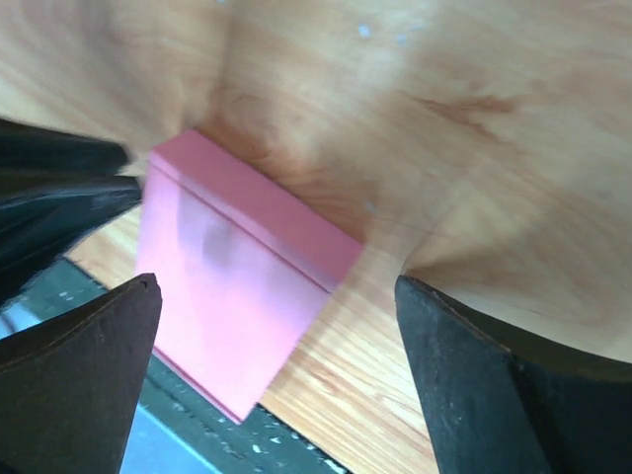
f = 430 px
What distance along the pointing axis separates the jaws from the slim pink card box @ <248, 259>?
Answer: 0.8 cm
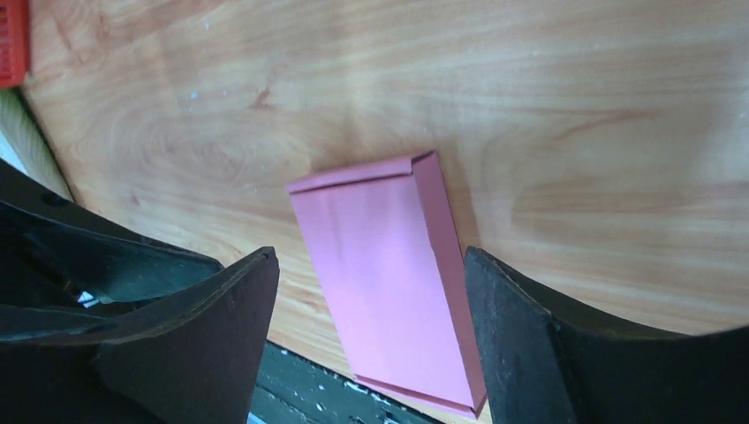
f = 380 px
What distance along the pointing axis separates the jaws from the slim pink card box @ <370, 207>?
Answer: 3.1 cm
